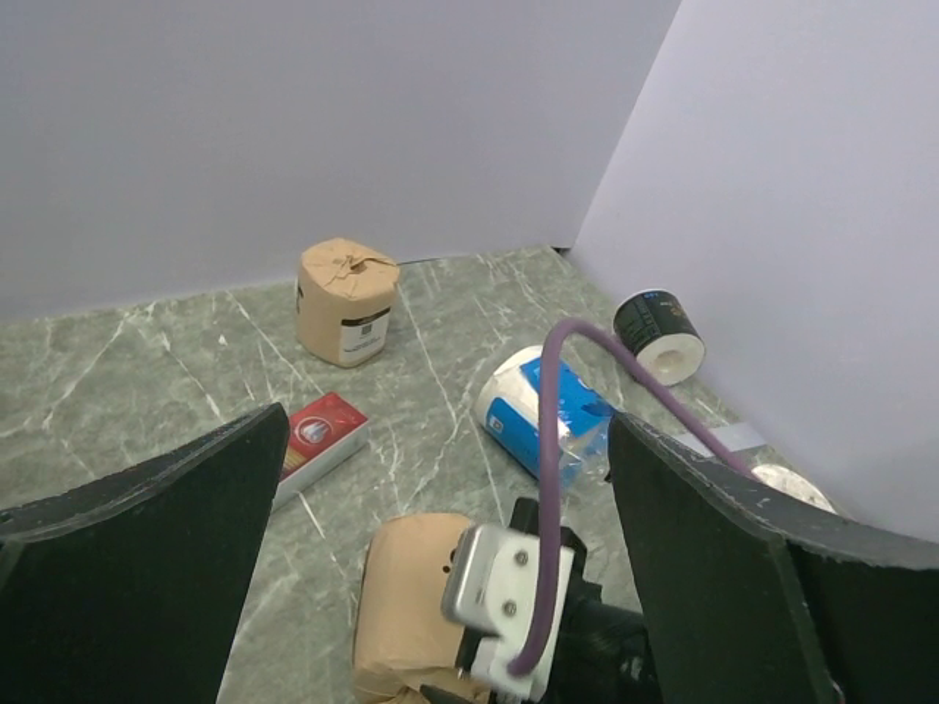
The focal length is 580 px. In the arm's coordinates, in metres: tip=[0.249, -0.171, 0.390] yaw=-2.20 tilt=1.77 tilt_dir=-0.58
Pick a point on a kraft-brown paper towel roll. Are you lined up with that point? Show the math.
Kraft-brown paper towel roll: at (405, 644)
Where the gripper would land if lowered vertically: below the picture
Error right in the picture ≈ 0.037 m
Error up in the picture ≈ 0.070 m
Picture right, in the arm's axes = (cos(yaw), sin(yaw)) = (cos(-2.20), sin(-2.20)) = (-0.589, -0.808)
Picture up, in the arm's axes = (-sin(yaw), cos(yaw)) = (0.808, -0.589)
Move = error right × picture right + error up × picture up = 0.037 × (-0.589, -0.808) + 0.070 × (0.808, -0.589) = (0.035, -0.071) m
Goal = tip + move = (0.249, -0.171) + (0.035, -0.071) = (0.284, -0.242) m
Length of the move = √(0.035² + (-0.071)²) = 0.079 m
Lined up (within 0.02 m)? 0.079 ≥ 0.02, so no
